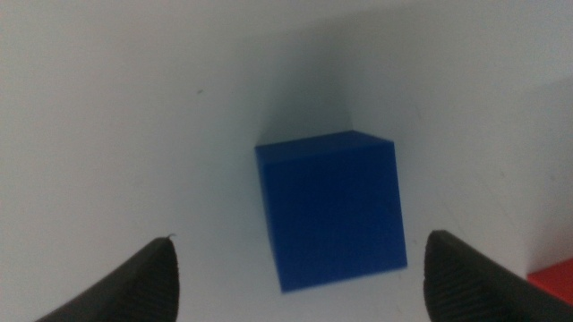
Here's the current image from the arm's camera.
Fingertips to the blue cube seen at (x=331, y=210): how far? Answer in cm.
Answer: ~3.3 centimetres
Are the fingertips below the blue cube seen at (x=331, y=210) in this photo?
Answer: yes
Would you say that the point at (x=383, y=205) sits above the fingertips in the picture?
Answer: yes
